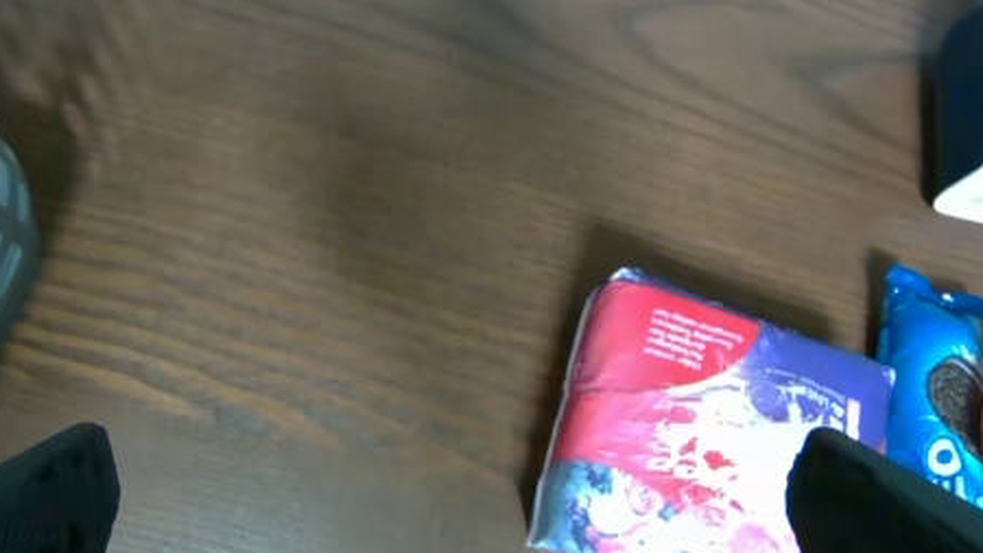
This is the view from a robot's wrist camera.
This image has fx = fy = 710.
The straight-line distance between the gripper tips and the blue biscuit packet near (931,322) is 33 cm.
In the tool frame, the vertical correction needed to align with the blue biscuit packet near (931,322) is 12 cm down.
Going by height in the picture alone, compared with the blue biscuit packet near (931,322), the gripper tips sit lower.
